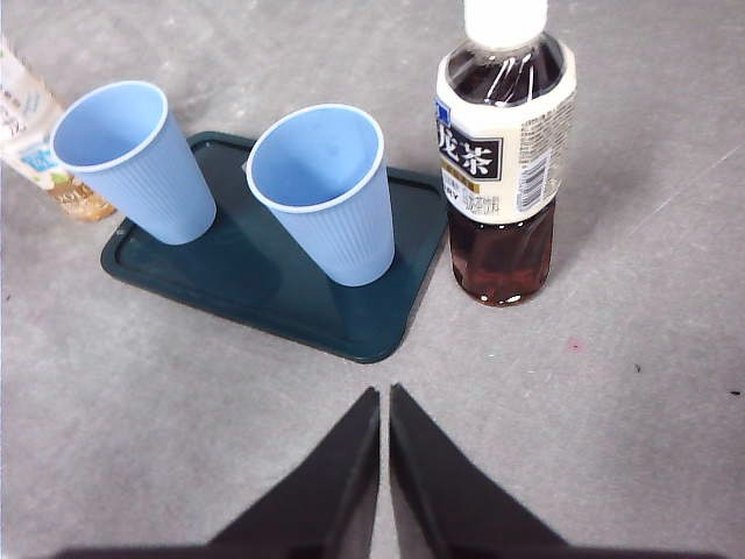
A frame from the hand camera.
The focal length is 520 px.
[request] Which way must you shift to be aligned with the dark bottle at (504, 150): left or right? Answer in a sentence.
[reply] The dark bottle at (504, 150) is positioned to the gripper's right.
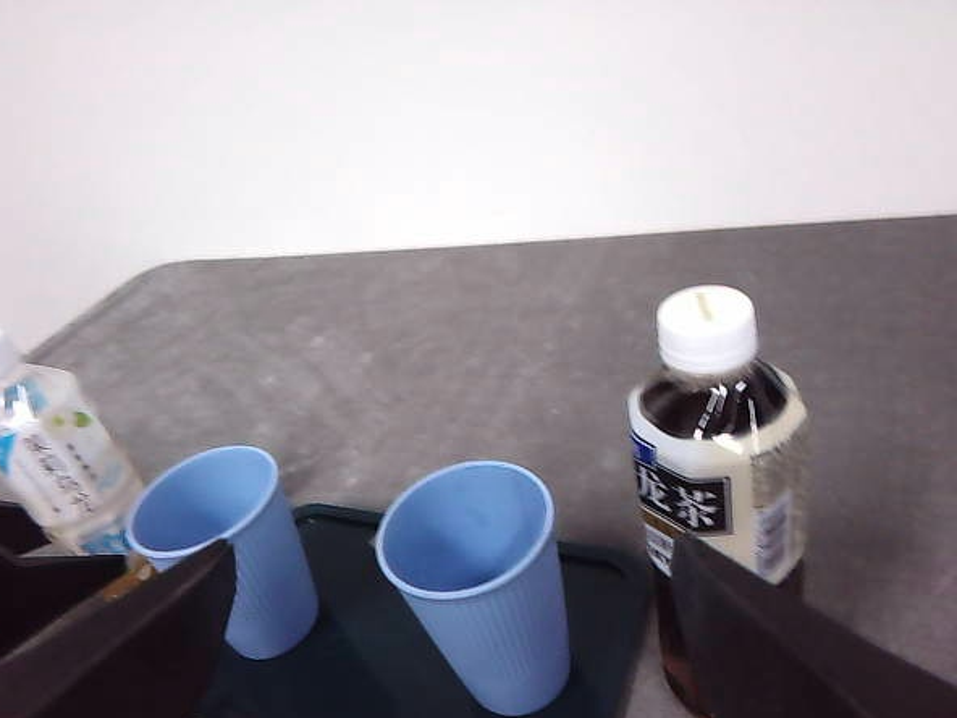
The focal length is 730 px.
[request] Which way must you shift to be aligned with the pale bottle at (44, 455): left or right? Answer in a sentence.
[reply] The pale bottle at (44, 455) is positioned to the gripper's left.
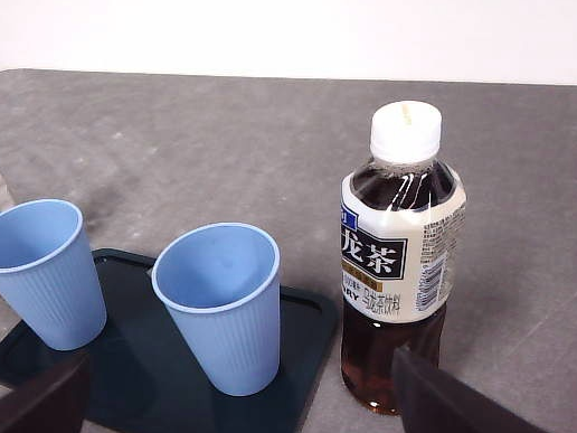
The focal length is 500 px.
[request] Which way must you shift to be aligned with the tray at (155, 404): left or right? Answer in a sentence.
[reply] The tray at (155, 404) is positioned to the gripper's left.
